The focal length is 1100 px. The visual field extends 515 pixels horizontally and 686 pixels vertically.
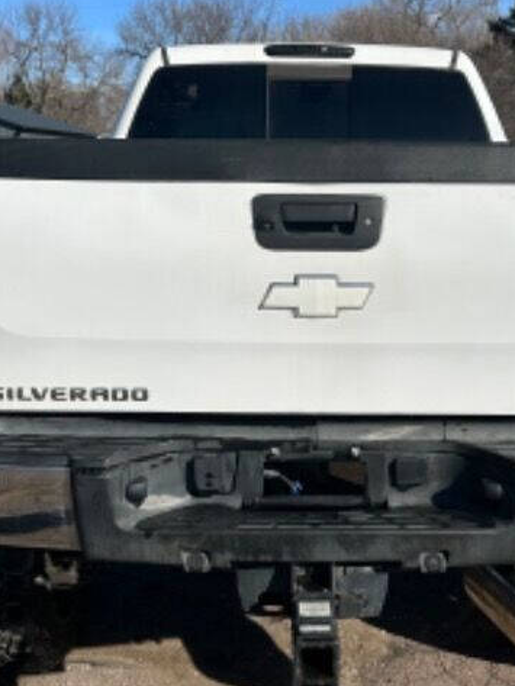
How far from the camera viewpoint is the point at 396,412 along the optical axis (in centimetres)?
303

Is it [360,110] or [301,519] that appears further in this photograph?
[360,110]

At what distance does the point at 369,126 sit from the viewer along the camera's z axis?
492 cm

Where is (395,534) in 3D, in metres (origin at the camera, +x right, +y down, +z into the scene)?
(0.35, 0.49, 2.83)

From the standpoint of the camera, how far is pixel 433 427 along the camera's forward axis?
3.04 metres

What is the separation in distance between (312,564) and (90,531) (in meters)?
0.58

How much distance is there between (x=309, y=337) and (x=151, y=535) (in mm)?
665

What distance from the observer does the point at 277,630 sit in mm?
4330

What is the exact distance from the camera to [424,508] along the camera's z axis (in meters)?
2.99

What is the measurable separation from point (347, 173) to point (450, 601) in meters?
2.28

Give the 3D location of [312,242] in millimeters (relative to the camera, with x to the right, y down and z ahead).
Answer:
(149, -270, 2938)

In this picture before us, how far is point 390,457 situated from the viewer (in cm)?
297

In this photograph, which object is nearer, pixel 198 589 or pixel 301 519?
pixel 301 519

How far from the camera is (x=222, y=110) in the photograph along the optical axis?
5020mm

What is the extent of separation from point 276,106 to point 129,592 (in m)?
2.23

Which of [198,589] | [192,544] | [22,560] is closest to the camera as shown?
[192,544]

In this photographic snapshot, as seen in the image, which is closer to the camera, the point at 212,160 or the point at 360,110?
the point at 212,160

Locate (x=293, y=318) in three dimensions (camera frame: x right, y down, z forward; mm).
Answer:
(99, -68, 2973)

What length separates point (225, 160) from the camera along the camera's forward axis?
2.91m

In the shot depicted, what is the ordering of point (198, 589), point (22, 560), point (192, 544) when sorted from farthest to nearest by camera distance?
1. point (198, 589)
2. point (22, 560)
3. point (192, 544)

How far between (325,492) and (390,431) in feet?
0.88

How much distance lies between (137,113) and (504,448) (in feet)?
8.95

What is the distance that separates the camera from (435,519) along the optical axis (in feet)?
9.57
